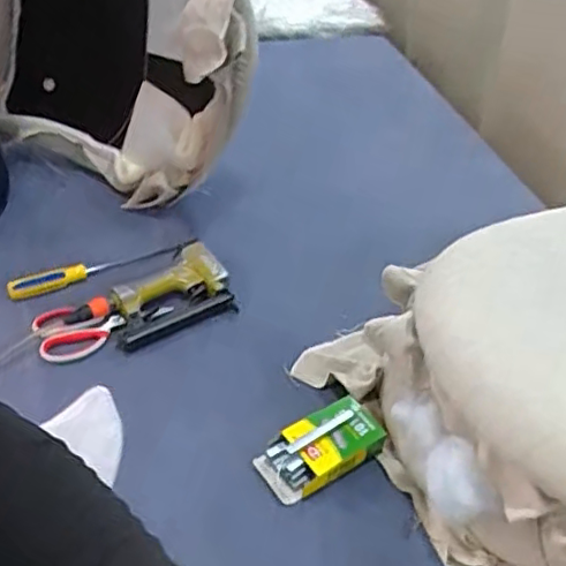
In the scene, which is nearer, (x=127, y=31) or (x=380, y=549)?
(x=380, y=549)

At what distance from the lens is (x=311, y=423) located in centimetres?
84.9

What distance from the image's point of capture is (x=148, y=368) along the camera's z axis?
36.89 inches

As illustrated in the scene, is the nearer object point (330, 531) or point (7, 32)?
point (330, 531)

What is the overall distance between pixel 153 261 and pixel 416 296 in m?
0.42

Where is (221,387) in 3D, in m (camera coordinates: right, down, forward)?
(-0.083, 0.143, 0.925)

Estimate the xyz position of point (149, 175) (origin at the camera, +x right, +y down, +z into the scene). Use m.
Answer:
(-0.233, -0.186, 1.203)

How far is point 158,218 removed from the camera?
119.4 cm

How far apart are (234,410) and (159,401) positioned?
0.10 meters

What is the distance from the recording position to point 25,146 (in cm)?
124.4

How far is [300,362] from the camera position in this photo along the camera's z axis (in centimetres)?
94.2

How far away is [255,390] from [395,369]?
0.661 feet

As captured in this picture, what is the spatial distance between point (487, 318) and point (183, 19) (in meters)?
0.64

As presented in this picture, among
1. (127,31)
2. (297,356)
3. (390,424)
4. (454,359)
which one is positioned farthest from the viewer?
(127,31)

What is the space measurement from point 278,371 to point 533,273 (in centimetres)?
35.4

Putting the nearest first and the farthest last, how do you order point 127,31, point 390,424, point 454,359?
point 454,359 < point 390,424 < point 127,31

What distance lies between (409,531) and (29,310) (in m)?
0.60

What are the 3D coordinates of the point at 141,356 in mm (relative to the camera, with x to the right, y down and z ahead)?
(-197, 103, 945)

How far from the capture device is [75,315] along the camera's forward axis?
96.7 centimetres

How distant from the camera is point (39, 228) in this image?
114.4 centimetres

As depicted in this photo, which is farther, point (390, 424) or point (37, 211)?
point (37, 211)

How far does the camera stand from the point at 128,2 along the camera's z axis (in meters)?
1.10

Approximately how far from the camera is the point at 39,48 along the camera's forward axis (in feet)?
4.02
